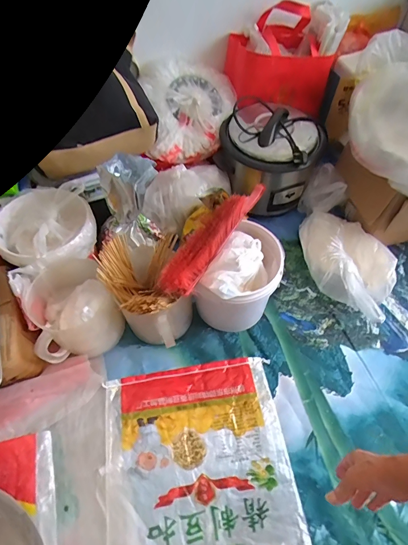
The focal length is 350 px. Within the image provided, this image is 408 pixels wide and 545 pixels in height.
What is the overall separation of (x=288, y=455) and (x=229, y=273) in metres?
0.380

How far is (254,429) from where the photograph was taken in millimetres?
706

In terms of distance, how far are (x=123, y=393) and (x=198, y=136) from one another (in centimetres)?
66.8

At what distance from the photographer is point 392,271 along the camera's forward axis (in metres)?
0.845

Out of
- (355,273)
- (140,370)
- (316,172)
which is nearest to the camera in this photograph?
(140,370)

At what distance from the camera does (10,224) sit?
0.787 m

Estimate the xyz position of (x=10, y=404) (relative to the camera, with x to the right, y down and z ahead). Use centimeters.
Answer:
(-38.7, 26.4, 69.2)

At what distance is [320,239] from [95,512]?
76.3 cm

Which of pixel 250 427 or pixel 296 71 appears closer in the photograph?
pixel 250 427

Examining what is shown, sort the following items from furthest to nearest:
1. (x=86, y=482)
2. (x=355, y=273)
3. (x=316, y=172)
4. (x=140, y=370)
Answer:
1. (x=316, y=172)
2. (x=355, y=273)
3. (x=140, y=370)
4. (x=86, y=482)

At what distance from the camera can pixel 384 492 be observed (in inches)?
18.45

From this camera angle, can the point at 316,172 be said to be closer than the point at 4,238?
No

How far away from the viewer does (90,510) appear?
2.083ft

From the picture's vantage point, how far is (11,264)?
74.9 cm

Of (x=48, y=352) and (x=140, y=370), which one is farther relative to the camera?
(x=140, y=370)

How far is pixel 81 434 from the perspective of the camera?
0.698 metres

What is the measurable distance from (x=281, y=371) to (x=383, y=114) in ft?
2.089

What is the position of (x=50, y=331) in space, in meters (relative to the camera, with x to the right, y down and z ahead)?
(-0.294, 0.114, 0.663)

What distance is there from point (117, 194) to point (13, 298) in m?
0.301

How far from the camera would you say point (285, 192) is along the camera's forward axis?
36.65 inches

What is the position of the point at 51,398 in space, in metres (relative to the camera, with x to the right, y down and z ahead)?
(-0.312, 0.258, 0.710)

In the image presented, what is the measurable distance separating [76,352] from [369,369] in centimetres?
65.2

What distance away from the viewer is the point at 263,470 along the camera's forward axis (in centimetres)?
66.6
